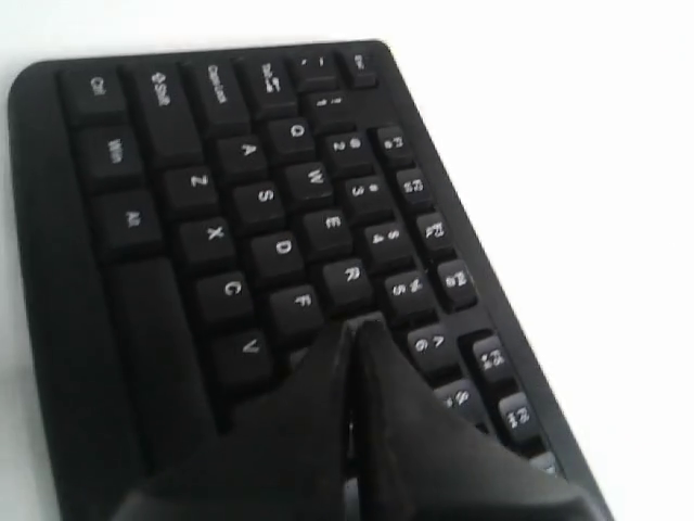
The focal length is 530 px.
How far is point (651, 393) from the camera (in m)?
0.222
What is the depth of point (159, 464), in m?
0.135
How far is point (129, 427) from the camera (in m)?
0.138
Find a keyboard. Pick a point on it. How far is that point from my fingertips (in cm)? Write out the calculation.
Where the fingertips would meet: at (353, 390), depth ~ 12.0 cm
Keyboard: at (220, 203), depth ~ 17.1 cm
Ahead = object depth - fingertip depth = 17.1 - 12.0 = 5.1 cm
Right of the fingertips ~ -4.2 cm
Down from the fingertips ~ -4.5 cm
Distance = sqrt(ahead**2 + right**2 + down**2) = sqrt(5.1**2 + (-4.2)**2 + (-4.5)**2) = 8.0 cm
